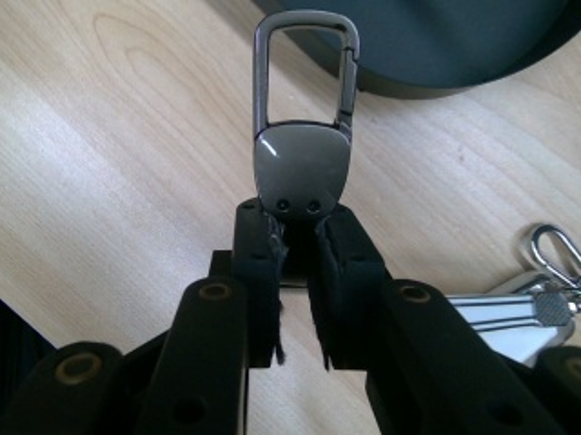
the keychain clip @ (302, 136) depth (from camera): 9.0 cm
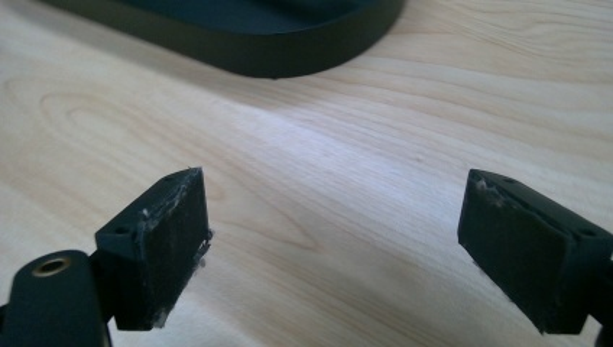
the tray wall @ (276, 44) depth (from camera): 14.2 cm
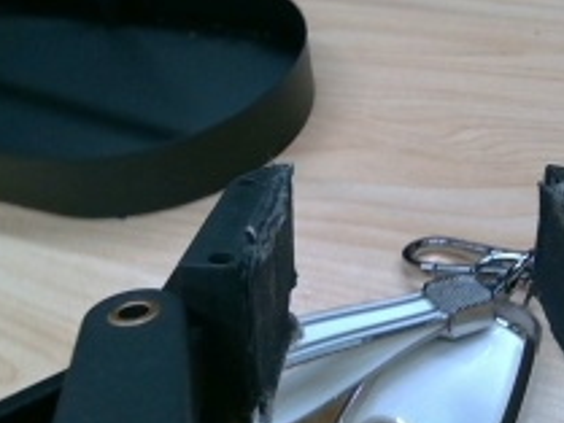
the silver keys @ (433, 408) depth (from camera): 14.4 cm
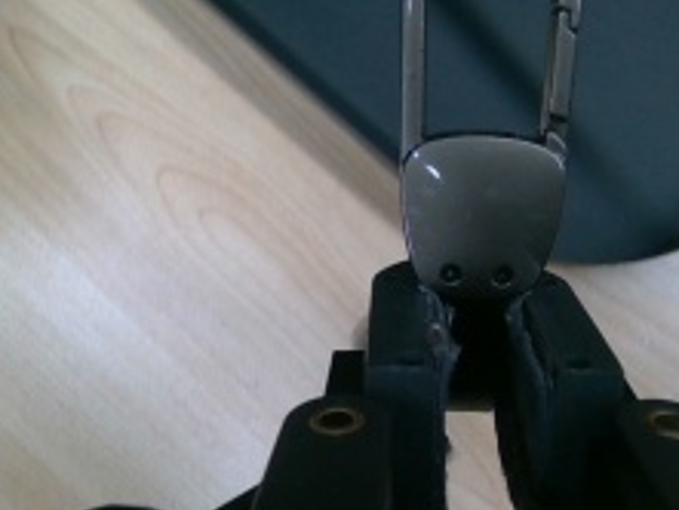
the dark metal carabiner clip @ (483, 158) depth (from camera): 8.8 cm
